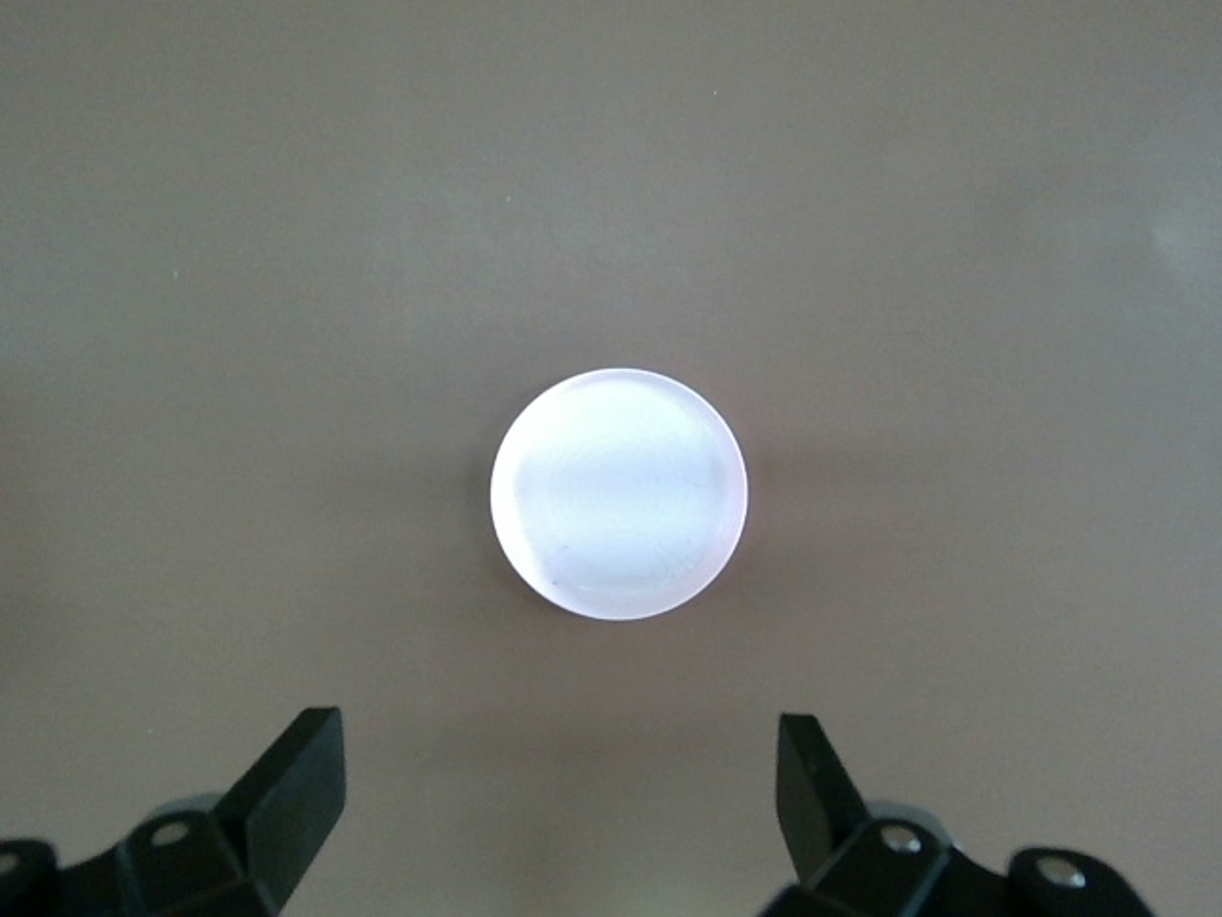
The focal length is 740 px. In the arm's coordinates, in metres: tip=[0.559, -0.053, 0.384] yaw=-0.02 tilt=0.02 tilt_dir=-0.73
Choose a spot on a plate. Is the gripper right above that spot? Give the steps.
Plate: pixel (617, 472)
Spot straight below the gripper: (586, 474)
Offset right in the image ≈ 0.023 m
Offset up in the image ≈ 0.001 m
Image right, in the arm's axes = (cos(yaw), sin(yaw)) = (cos(-0.02), sin(-0.02)) = (1.000, -0.020)
Image up, in the arm's axes = (-sin(yaw), cos(yaw)) = (0.020, 1.000)
Move = offset right * image right + offset up * image up = 0.023 * (1.000, -0.020) + 0.001 * (0.020, 1.000) = (0.023, 0.001) m
Goal = tip + move = (0.559, -0.053) + (0.023, 0.001) = (0.582, -0.052) m
Length of the move = sqrt(0.023^2 + 0.001^2) = 0.023 m
Lined up (within 0.02 m)? 0.023 >= 0.02, so no
